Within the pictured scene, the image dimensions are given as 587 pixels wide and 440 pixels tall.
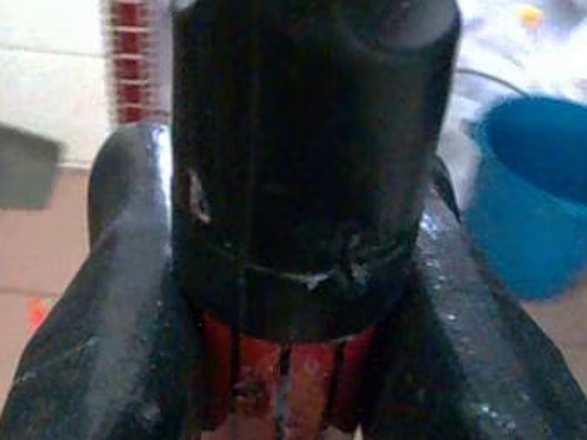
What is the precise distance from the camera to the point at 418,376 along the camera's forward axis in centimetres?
6.5

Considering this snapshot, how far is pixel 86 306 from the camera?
63mm

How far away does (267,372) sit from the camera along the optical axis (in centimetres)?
7.1

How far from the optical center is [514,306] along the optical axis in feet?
0.23

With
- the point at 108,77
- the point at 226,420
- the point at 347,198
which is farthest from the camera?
the point at 108,77

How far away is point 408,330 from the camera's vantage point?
6.8 centimetres

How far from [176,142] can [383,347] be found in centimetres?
3.0

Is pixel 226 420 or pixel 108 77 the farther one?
pixel 108 77

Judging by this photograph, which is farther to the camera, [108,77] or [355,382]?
[108,77]

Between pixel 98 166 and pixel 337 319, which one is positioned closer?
pixel 337 319

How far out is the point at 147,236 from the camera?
0.232 feet

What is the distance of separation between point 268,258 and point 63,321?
2.0 cm

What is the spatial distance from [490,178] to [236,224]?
102.2 cm

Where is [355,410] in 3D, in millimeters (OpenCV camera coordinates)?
(7, 21, 80)

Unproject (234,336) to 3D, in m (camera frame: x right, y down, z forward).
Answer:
(-0.006, 0.011, 0.068)

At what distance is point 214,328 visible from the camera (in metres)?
0.07

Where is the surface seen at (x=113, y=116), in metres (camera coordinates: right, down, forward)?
(-0.305, -0.176, 1.153)

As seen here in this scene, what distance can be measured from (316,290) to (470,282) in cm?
1.5

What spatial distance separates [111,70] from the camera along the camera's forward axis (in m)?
1.08

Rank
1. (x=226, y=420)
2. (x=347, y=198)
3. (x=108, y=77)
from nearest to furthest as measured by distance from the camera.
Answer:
(x=347, y=198)
(x=226, y=420)
(x=108, y=77)

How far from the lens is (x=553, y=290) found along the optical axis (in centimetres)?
114.6

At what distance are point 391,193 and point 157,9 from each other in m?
1.06
